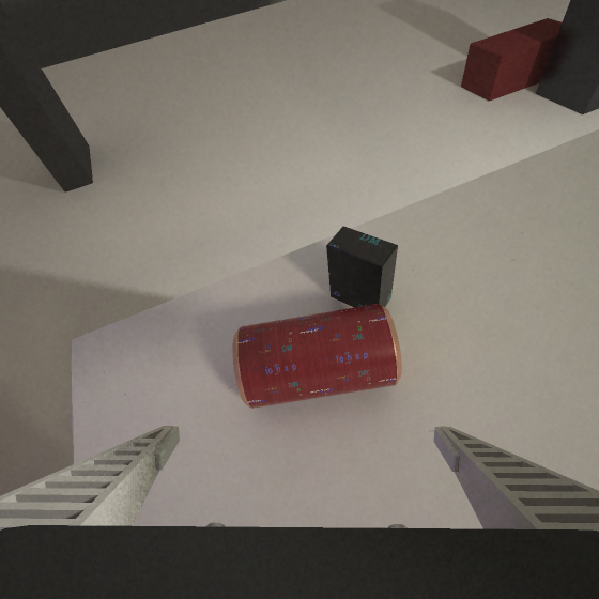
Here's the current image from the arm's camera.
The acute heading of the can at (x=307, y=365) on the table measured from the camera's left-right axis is 7 deg.
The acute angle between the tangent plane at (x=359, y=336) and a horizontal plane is 14 deg.
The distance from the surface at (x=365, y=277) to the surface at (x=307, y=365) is 98 mm.
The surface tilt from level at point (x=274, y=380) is 52 deg.
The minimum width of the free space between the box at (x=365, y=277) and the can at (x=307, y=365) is 15 mm.
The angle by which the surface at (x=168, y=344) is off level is 0 deg.
